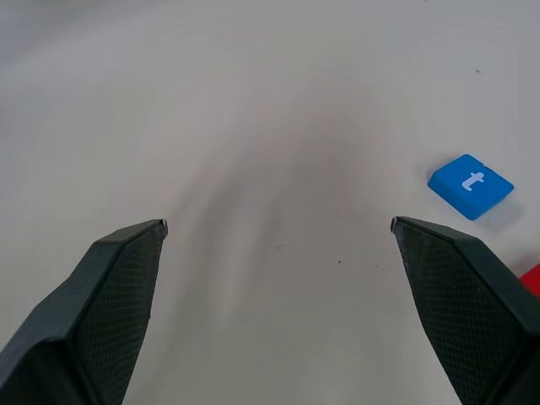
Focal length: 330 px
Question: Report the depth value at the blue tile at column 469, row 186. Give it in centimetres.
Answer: 17.6 centimetres

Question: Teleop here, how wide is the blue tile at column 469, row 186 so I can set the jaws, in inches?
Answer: 1.2 inches

